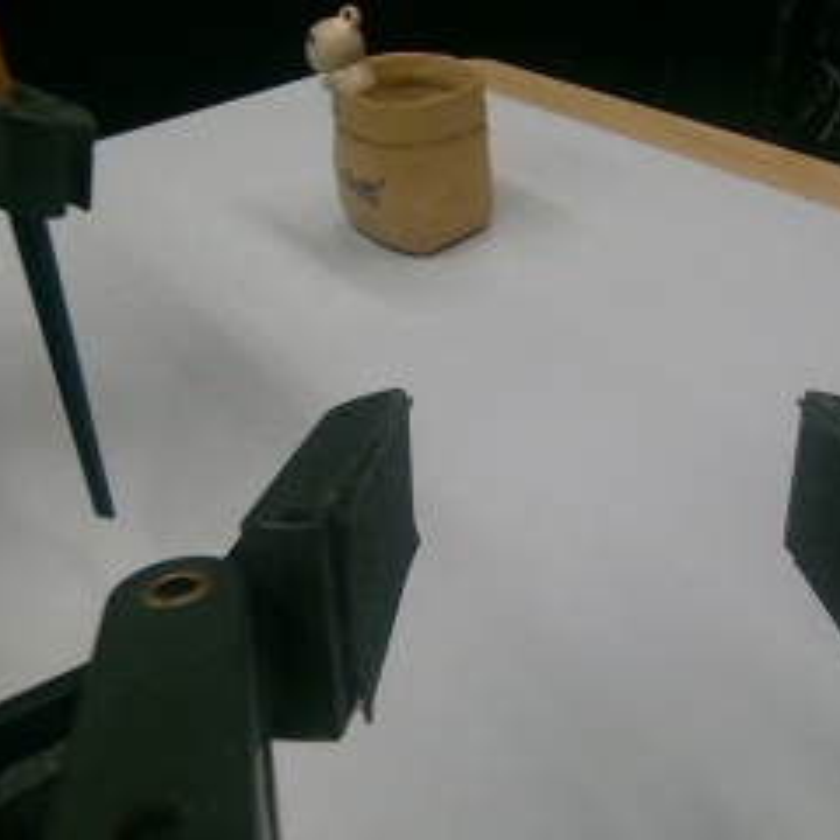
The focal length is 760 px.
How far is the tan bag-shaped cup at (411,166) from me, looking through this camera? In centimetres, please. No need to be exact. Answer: Seen from the camera, the tan bag-shaped cup at (411,166) lies at a depth of 36cm.
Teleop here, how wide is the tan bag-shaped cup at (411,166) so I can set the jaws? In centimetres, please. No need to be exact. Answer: The tan bag-shaped cup at (411,166) has a width of 7cm.
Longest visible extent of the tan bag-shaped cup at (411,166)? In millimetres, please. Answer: The length of the tan bag-shaped cup at (411,166) is about 105mm.
